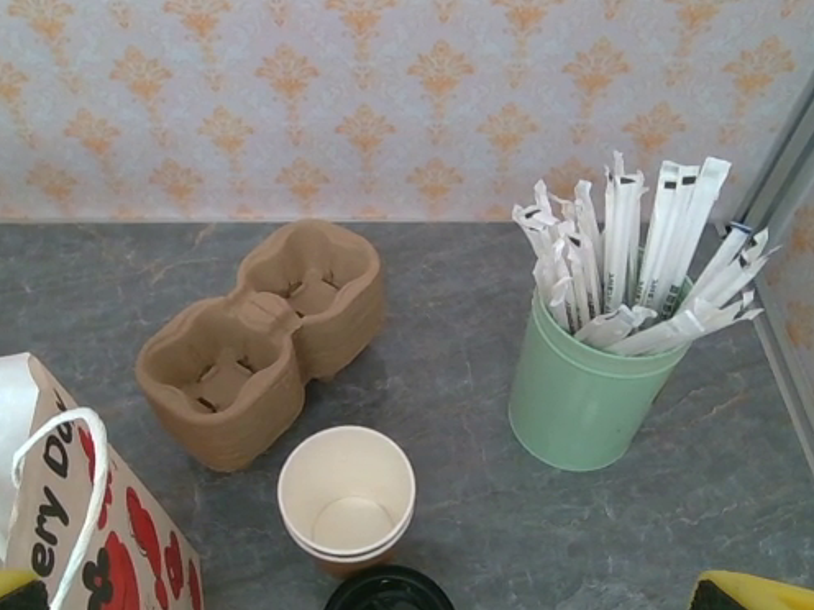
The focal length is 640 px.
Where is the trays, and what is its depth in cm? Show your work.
Position in the image: (260, 340)
Endpoints: (170, 432), (363, 239)
Span in pixels = √((363 - 170)² + (432 - 239)²) = 273 px
Real span ≈ 21.7 cm
Depth = focal length · real span / span in pixels = 640 · 21.7 / 273 = 50.9 cm
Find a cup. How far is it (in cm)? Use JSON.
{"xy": [345, 496], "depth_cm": 49.3}
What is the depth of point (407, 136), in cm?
65.0
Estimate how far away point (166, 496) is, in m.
0.527
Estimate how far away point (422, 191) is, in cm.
70.4
